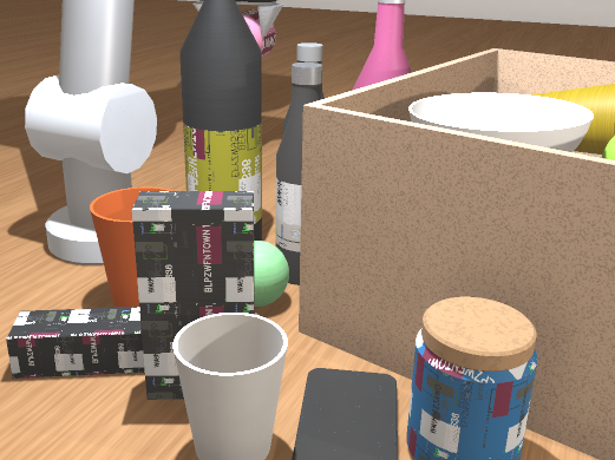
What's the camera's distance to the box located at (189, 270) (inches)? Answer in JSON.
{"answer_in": 20.3}
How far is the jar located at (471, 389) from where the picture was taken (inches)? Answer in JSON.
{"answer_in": 17.7}
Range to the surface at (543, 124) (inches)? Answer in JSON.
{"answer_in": 26.5}
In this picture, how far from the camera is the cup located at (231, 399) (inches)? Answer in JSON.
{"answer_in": 17.9}
